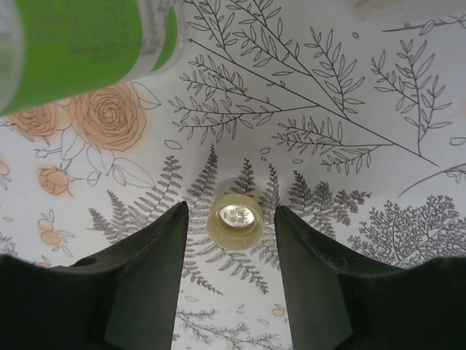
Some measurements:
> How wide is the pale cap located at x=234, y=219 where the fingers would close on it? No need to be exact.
Around 3 centimeters, I'd say.
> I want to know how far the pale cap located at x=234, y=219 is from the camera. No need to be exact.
It's about 16 centimeters away.
